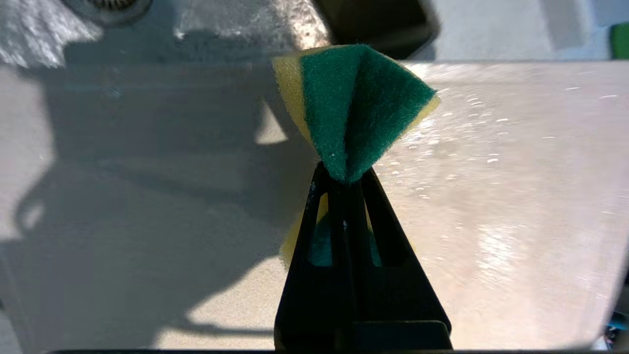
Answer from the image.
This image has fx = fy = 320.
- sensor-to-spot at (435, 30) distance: 40.9 centimeters
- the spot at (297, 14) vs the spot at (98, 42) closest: the spot at (98, 42)
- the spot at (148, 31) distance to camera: 47.2 centimeters
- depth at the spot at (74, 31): 44.0 centimeters
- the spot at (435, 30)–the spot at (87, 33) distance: 47.7 centimeters
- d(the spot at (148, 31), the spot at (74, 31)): 9.3 centimeters
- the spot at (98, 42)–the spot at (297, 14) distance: 30.1 centimeters
